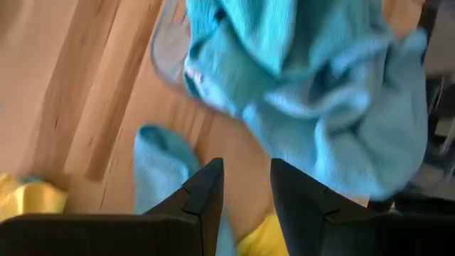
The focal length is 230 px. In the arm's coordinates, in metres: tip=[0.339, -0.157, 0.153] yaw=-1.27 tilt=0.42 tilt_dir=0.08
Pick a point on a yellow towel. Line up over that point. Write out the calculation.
Yellow towel: pixel (33, 198)
Spot straight below the gripper: (225, 154)
Offset right in the picture ≈ -0.184 m
Offset up in the picture ≈ -0.038 m
Picture right, in the arm's axes = (cos(yaw), sin(yaw)) = (cos(-1.27), sin(-1.27)) = (0.296, -0.955)
Picture up, in the arm's axes = (-sin(yaw), cos(yaw)) = (0.955, 0.296)
Move = offset right × picture right + offset up × picture up = -0.184 × (0.296, -0.955) + (-0.038) × (0.955, 0.296) = (-0.091, 0.164) m
New position = tip + move = (0.339, -0.157) + (-0.091, 0.164) = (0.248, 0.007) m
Length of the move = √((-0.091)² + 0.164²) = 0.188 m
Lined up already (within 0.02 m)? 0.188 ≥ 0.02, so no
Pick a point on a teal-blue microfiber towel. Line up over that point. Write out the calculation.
Teal-blue microfiber towel: pixel (306, 65)
Spot straight below the gripper: (225, 154)
Offset right in the picture ≈ 0.052 m
Offset up in the picture ≈ 0.071 m
Picture right, in the arm's axes = (cos(yaw), sin(yaw)) = (cos(-1.27), sin(-1.27)) = (0.296, -0.955)
Picture up, in the arm's axes = (-sin(yaw), cos(yaw)) = (0.955, 0.296)
Move = offset right × picture right + offset up × picture up = 0.052 × (0.296, -0.955) + 0.071 × (0.955, 0.296) = (0.083, -0.029) m
New position = tip + move = (0.339, -0.157) + (0.083, -0.029) = (0.422, -0.186) m
Length of the move = √(0.083² + (-0.029)²) = 0.088 m
Lined up already (within 0.02 m)? 0.088 ≥ 0.02, so no
